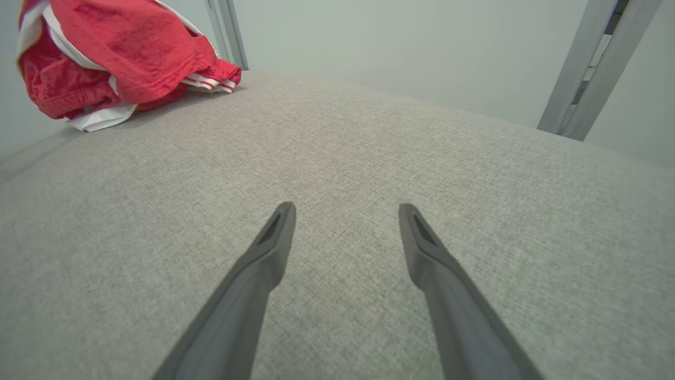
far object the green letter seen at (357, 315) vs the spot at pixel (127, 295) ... Not found
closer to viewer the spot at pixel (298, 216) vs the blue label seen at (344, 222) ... Not in this picture
